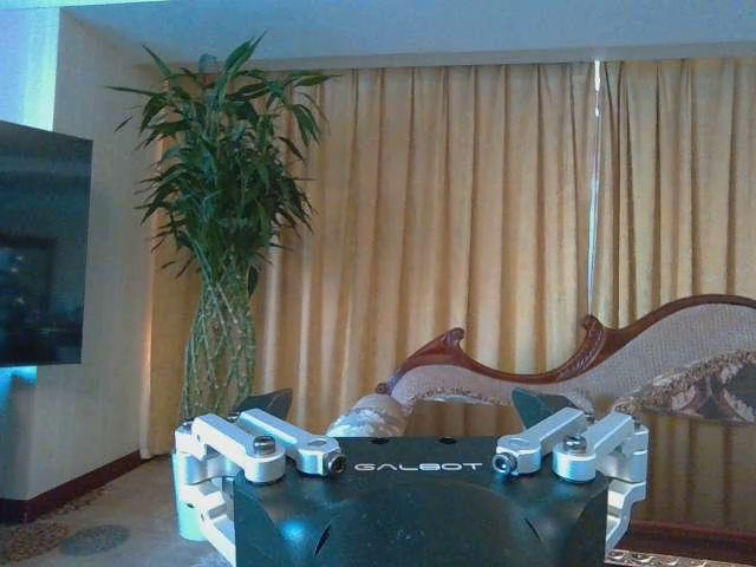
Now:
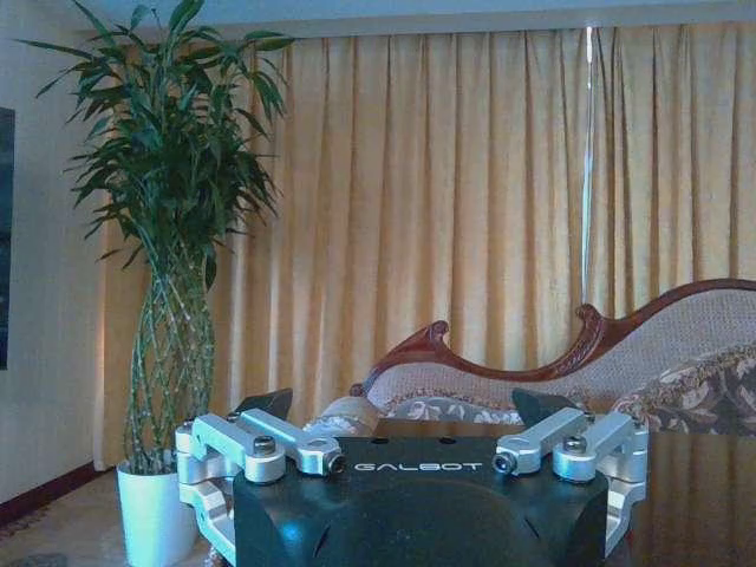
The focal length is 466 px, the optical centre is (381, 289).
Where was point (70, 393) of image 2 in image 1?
[122, 387]
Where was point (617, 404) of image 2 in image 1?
[614, 405]
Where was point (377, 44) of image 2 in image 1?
[402, 75]
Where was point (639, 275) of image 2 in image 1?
[641, 289]
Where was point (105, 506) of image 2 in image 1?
[153, 488]
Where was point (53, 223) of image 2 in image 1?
[112, 235]
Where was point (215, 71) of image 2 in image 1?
[260, 104]
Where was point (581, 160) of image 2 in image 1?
[589, 182]
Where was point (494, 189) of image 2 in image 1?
[508, 208]
